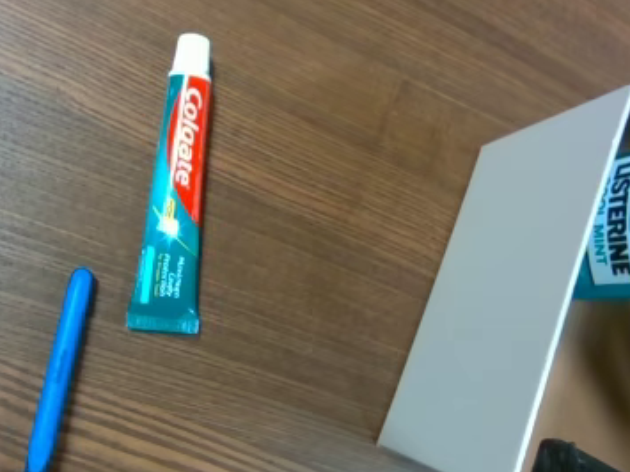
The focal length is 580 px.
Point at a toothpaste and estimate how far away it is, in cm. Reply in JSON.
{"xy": [162, 304], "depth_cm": 27.1}
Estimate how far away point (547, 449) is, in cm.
9.0
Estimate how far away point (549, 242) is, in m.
0.24
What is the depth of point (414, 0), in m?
0.34
